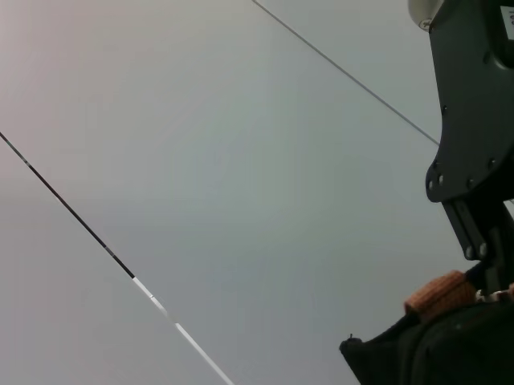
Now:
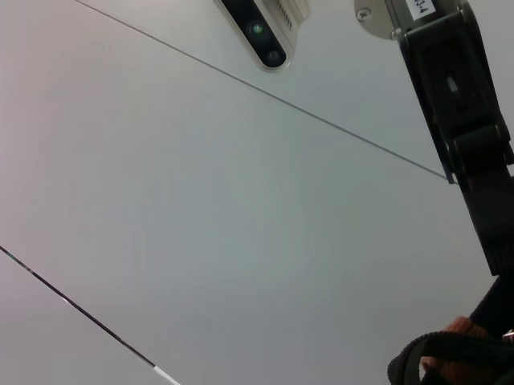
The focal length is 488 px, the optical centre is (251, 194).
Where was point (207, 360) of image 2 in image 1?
[186, 282]
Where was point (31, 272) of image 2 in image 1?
[28, 164]
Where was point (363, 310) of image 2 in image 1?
[344, 265]
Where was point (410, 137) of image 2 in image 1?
[429, 109]
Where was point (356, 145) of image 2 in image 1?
[374, 106]
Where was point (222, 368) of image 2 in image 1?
[198, 292]
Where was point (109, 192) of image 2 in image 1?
[118, 102]
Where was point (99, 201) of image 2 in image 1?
[106, 109]
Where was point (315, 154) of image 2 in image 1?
[331, 106]
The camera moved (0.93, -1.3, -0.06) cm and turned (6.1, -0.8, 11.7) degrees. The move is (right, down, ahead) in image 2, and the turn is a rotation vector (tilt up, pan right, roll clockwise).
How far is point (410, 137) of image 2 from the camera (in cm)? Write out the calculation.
In image 1: (429, 109)
Lens distortion: small
Corrected for the turn = (429, 109) rotated by (-6.1, 0.8, -11.7) degrees = (418, 127)
Parallax in y = 127 - 137 = -10 px
Pixels from centre = 127 - 194 = -67 px
Depth = (focal length * move down - pixels from centre * move ahead) / parallax = (488 * (-1.3) - (-67) * (-0.06)) / (-10) = (-634.4 - 4.02) / (-10) = -638.42 / (-10) = 63.8 cm
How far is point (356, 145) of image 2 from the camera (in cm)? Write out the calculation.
In image 1: (374, 106)
Lens distortion: small
Corrected for the turn = (374, 106) rotated by (-6.1, 0.8, -11.7) degrees = (364, 135)
Parallax in y = 135 - 145 = -10 px
Pixels from centre = 135 - 194 = -59 px
Depth = (focal length * move down - pixels from centre * move ahead) / parallax = (488 * (-1.3) - (-59) * (-0.06)) / (-10) = (-634.4 - 3.54) / (-10) = -637.94 / (-10) = 63.8 cm
